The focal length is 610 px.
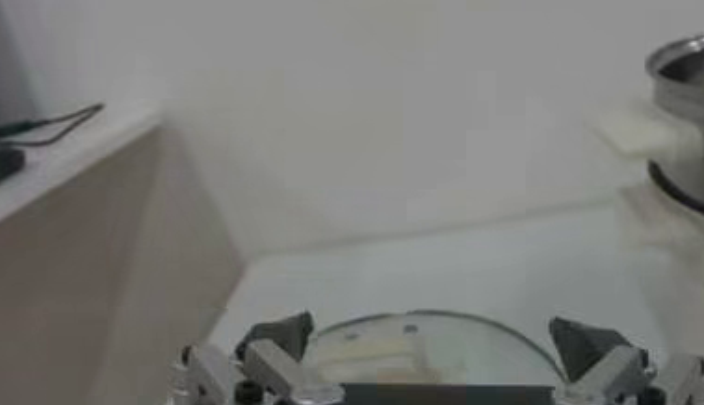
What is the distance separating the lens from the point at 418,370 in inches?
16.95

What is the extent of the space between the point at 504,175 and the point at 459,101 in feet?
0.34

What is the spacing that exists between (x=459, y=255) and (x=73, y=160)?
1.295 ft

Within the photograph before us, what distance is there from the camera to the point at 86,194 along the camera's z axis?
802 millimetres

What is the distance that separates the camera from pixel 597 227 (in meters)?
0.66

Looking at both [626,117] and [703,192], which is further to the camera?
[626,117]

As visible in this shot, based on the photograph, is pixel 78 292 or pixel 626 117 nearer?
pixel 626 117

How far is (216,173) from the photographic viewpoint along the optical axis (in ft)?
2.52

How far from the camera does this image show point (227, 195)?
2.545ft

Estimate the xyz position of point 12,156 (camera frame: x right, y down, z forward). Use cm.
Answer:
(-28.6, -3.9, 54.2)

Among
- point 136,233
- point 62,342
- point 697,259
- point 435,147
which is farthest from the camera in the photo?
point 62,342

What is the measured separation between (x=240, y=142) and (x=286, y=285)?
183mm

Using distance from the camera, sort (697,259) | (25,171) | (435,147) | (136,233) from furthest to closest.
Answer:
(136,233) > (435,147) > (25,171) > (697,259)

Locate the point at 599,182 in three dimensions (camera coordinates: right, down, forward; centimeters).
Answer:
(29.2, -2.3, 69.6)

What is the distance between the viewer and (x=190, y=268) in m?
0.82

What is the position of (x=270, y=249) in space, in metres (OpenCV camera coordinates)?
(-0.101, 0.059, 0.792)

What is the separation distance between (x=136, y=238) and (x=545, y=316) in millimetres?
530

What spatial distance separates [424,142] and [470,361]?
0.30 metres

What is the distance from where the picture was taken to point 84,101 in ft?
2.50

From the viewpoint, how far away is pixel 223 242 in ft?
2.62

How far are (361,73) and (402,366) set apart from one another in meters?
0.38

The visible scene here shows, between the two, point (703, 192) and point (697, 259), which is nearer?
point (703, 192)

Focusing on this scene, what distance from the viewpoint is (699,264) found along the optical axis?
36.1 cm
